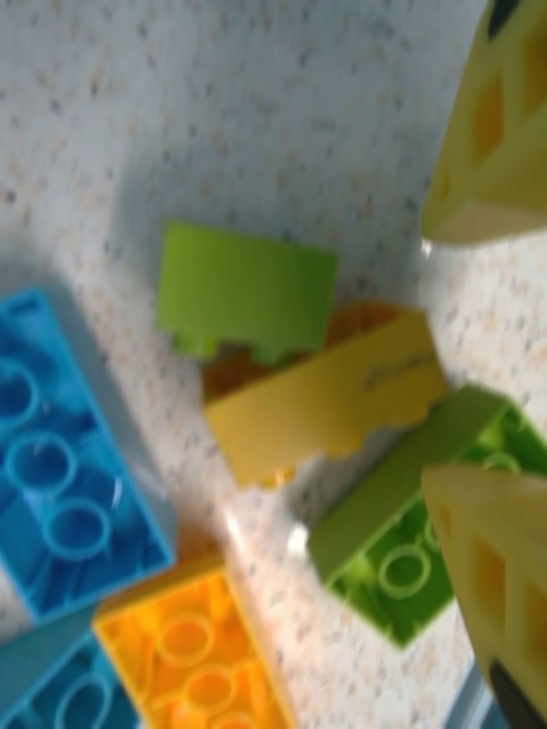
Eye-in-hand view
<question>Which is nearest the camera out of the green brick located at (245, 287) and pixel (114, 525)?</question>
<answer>the green brick located at (245, 287)</answer>
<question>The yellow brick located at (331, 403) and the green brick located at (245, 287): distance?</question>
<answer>My estimate is 2.8 centimeters.</answer>
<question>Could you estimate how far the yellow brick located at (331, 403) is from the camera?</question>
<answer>Approximately 8.8 centimeters.</answer>
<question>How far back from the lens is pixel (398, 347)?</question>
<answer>I'd estimate 8.8 centimeters.</answer>
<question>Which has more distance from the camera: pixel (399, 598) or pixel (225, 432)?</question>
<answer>That would be pixel (399, 598).</answer>
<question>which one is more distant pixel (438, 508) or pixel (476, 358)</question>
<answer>The more distant is pixel (476, 358).</answer>
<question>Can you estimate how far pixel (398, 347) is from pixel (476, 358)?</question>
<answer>Roughly 5.1 centimeters in a straight line.</answer>
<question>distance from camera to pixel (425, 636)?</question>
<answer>Estimated at 14.3 centimeters.</answer>
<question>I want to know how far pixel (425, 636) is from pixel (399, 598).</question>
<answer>Somewhere around 3.9 centimeters.</answer>
